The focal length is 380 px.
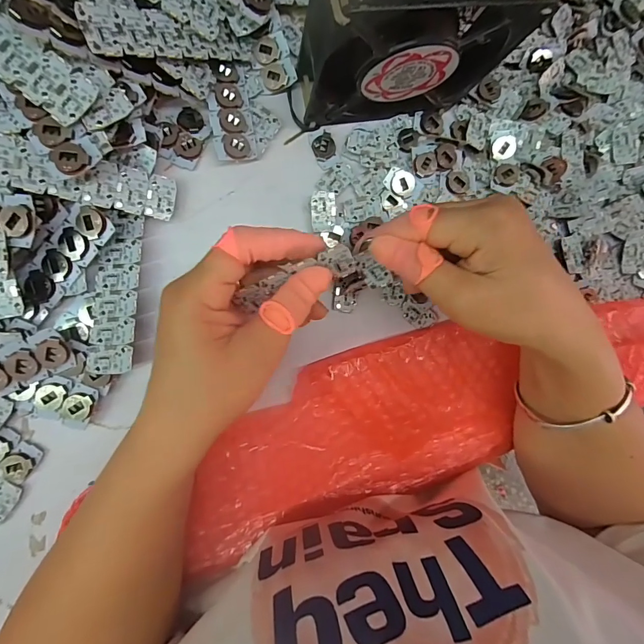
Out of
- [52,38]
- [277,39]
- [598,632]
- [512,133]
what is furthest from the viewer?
[512,133]

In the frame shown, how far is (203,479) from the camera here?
0.273 metres

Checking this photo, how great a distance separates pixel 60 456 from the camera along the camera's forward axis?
0.857 feet

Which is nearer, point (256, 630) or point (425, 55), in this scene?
point (256, 630)

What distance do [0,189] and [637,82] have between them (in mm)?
474

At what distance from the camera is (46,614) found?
20.5cm

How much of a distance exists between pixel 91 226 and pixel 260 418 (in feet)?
0.562

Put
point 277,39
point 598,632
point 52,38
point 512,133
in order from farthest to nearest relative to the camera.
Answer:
point 512,133 > point 277,39 > point 52,38 > point 598,632

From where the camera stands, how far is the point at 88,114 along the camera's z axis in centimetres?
21.1

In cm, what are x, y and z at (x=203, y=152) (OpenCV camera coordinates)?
(-8.6, -12.3, 26.4)

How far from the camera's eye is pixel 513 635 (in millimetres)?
172

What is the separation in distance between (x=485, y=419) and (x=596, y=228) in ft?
0.593

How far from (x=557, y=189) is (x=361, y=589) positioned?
1.026 ft

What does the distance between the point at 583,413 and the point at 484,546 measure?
0.106 metres

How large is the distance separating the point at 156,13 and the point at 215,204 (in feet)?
0.389

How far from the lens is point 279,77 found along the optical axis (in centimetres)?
26.2

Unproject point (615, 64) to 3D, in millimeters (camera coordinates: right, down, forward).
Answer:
(239, -210, 294)

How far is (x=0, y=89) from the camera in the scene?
0.207 metres

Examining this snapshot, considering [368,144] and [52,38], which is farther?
[368,144]

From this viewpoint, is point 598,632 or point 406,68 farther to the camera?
point 406,68

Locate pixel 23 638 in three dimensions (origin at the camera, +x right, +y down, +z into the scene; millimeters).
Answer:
(-157, 166, 208)

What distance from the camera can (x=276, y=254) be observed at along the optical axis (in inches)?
7.71

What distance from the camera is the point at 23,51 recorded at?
0.652 ft
